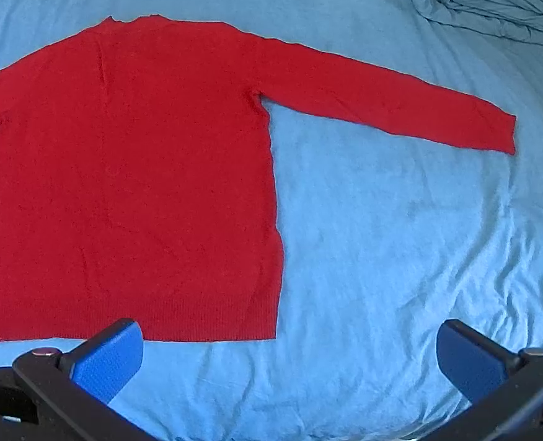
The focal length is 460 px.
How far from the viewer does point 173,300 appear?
543 mm

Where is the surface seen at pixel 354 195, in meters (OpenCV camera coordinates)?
(0.114, -0.035, 0.633)

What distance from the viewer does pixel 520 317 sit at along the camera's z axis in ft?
1.779

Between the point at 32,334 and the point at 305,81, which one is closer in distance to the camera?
the point at 32,334

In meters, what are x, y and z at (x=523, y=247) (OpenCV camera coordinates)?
(0.362, 0.037, 0.596)

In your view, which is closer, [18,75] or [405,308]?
[405,308]

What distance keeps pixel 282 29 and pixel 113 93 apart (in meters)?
0.327

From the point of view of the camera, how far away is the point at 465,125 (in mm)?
692

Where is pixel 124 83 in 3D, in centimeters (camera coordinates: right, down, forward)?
(-24.6, -23.0, 72.5)

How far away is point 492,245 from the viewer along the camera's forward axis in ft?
1.952

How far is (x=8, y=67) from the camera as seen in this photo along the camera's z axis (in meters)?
0.746

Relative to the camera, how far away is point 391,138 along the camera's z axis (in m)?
0.684

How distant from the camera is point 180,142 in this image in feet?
2.160

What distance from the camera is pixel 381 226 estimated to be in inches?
23.98

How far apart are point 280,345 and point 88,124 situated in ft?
1.469

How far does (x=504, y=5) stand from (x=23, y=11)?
1.006m

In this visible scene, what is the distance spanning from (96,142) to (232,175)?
0.730 ft

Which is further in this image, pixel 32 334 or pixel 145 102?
pixel 145 102

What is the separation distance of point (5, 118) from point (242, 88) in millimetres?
413

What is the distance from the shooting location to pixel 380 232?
60.4 centimetres

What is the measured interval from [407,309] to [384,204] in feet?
0.504
